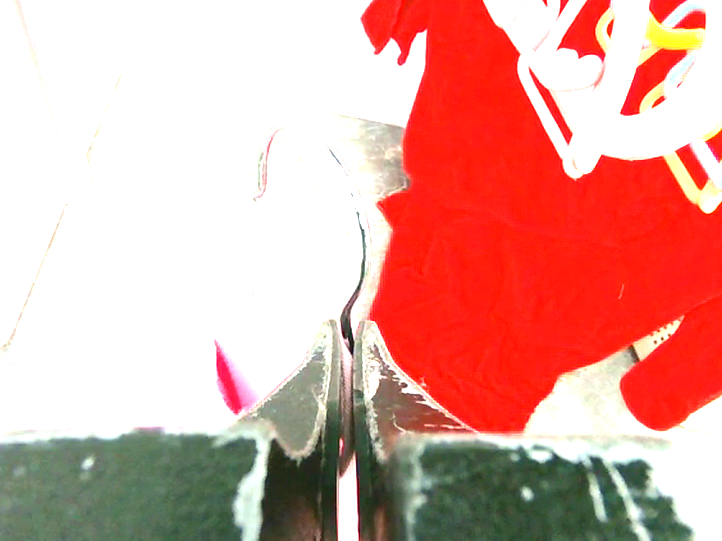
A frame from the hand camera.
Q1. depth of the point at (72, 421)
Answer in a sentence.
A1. The point at (72, 421) lies at roughly 15.1 inches from the camera.

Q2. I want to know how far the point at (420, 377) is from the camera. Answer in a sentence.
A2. The range from the camera to the point at (420, 377) is 19.3 inches.

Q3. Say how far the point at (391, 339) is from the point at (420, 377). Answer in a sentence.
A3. Taking depth into account, the point at (391, 339) and the point at (420, 377) are 1.9 inches apart.

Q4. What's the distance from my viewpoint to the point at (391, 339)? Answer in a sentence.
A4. In this image, the depth of the point at (391, 339) is roughly 19.9 inches.

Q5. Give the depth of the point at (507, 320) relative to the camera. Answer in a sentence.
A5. The scene depth at the point at (507, 320) is 20.6 inches.

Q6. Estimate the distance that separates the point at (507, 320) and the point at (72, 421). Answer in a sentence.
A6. The actual distance between the point at (507, 320) and the point at (72, 421) is close to 16.1 inches.

